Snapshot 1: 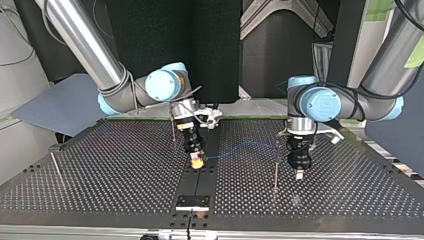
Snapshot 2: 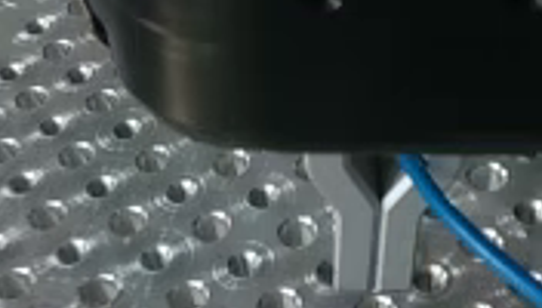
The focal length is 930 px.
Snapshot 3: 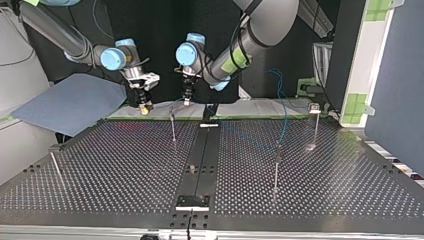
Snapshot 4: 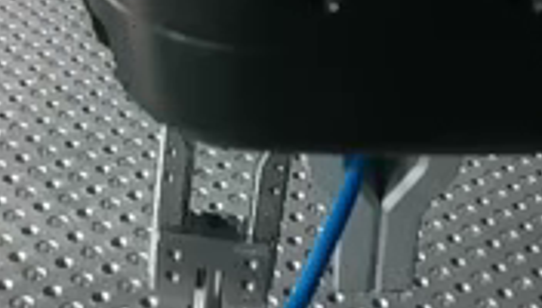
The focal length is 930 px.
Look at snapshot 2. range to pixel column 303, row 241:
20.5 cm
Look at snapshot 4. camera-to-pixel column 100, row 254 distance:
42.1 cm
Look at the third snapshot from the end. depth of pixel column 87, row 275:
20.7 cm
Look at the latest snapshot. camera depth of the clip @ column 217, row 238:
23.0 cm
